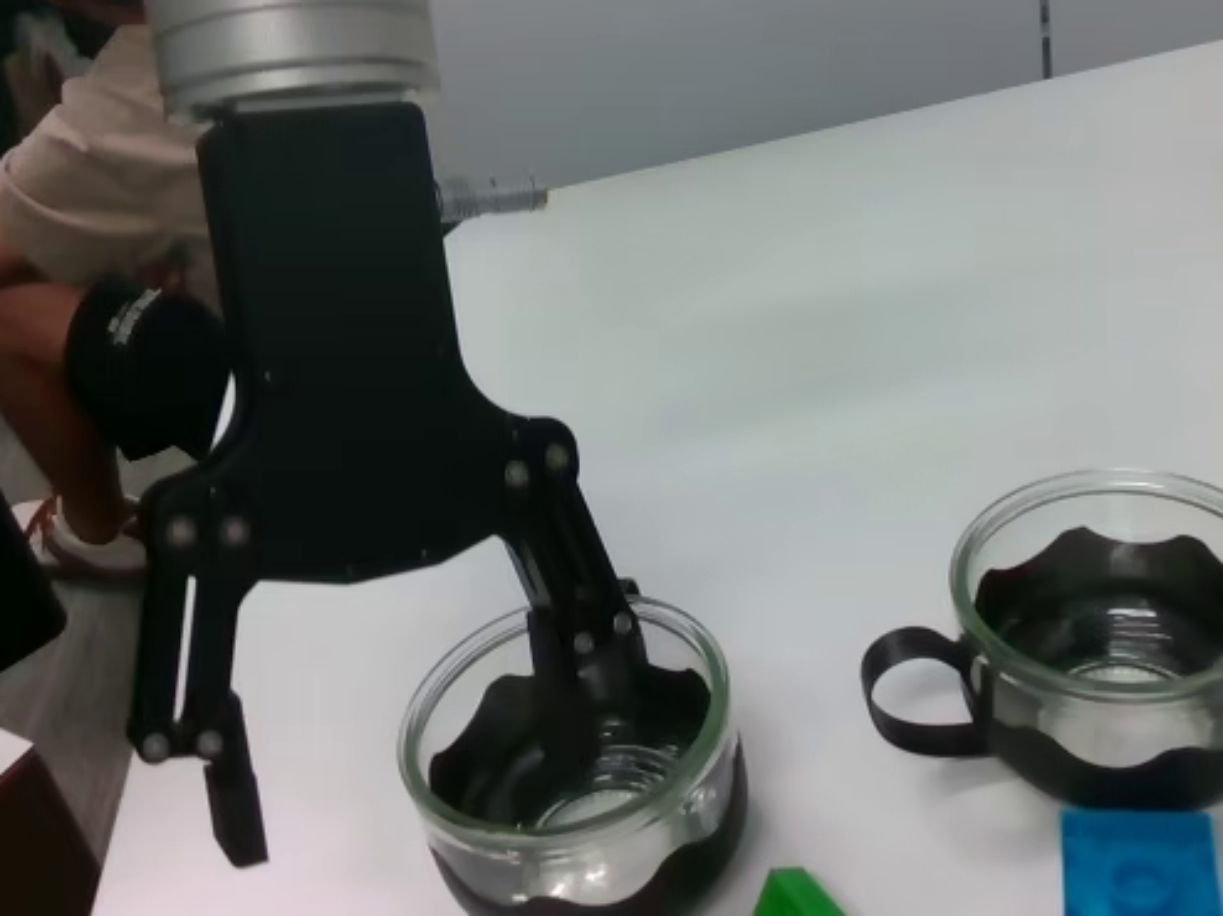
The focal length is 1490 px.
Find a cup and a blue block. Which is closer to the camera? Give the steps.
Cup: at (1130, 600), depth ≈ 37.6 cm
Blue block: at (1135, 865), depth ≈ 32.0 cm
Depths: 32.0 < 37.6
Closer: blue block
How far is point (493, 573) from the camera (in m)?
0.459
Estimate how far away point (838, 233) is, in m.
0.593
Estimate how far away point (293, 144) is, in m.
0.274
